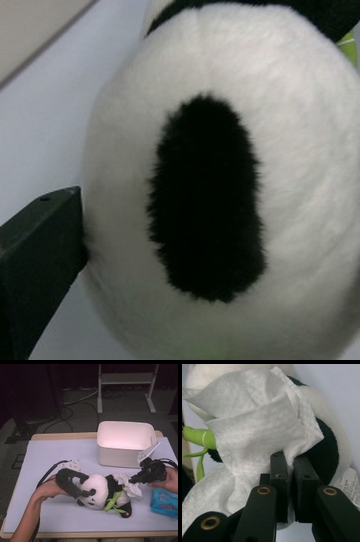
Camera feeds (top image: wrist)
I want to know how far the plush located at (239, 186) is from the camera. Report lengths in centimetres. It's 7.5cm away.
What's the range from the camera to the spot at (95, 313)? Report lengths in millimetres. Around 177mm.
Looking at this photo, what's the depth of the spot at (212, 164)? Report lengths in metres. That's 0.077m.
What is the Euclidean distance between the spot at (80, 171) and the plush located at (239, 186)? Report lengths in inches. My estimate is 6.5in.
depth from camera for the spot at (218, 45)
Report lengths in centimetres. Depth: 9.5cm.
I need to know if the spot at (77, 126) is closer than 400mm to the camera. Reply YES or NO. YES
